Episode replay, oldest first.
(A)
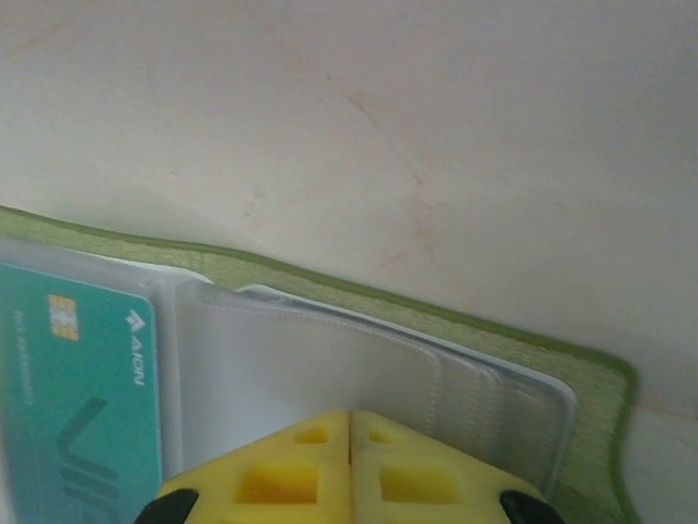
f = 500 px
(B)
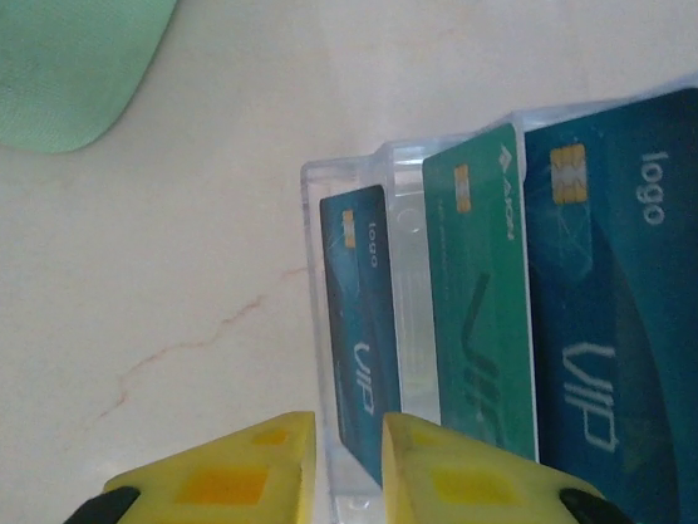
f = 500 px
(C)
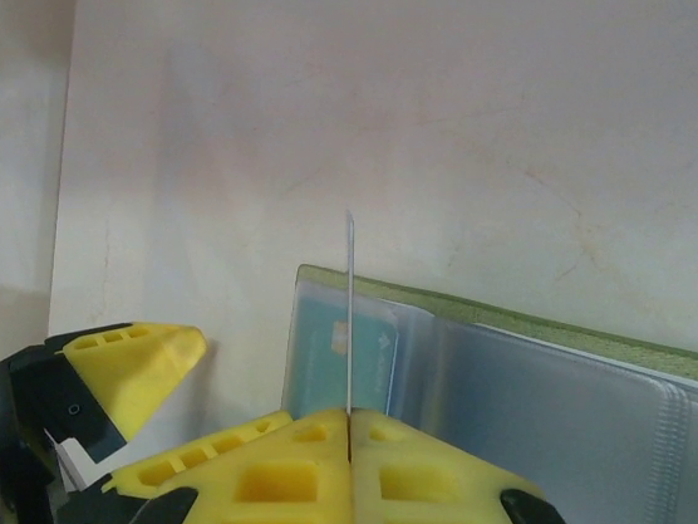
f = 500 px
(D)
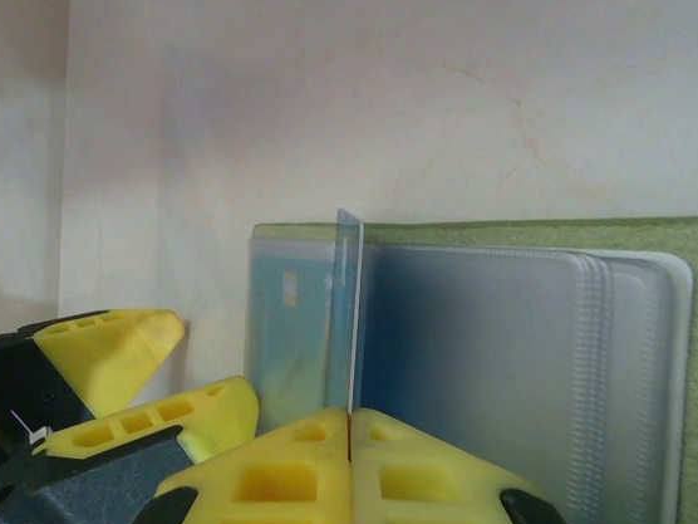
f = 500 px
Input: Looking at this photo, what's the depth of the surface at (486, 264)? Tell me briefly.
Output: Its depth is about 100 mm.
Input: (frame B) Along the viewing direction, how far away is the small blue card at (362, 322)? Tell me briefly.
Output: 142 mm, roughly.
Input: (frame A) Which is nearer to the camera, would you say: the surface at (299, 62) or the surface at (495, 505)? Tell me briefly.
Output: The surface at (495, 505) is nearer.
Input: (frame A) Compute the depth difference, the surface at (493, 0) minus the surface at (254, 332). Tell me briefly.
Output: Close to -32 mm.
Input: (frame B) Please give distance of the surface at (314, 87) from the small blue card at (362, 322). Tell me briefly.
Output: Around 82 mm, point to point.
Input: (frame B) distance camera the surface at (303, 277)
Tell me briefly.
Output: The surface at (303, 277) sits about 174 mm away.
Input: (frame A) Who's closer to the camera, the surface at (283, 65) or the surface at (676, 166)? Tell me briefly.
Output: It looks like the surface at (676, 166) is nearer.
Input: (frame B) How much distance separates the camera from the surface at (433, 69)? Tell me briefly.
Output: Close to 164 mm.
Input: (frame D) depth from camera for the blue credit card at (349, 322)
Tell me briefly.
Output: Around 136 mm.
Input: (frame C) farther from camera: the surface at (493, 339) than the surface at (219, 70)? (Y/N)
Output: N.
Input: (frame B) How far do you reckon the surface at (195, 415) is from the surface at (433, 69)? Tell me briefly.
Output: approx 149 mm
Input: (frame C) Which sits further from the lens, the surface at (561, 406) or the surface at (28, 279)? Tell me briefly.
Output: That's the surface at (28, 279).
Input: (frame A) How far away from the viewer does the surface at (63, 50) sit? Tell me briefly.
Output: 126 mm, roughly.
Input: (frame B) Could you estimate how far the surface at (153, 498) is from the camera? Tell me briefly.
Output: The depth is 62 mm.
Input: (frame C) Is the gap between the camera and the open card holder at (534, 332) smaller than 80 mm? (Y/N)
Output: N.
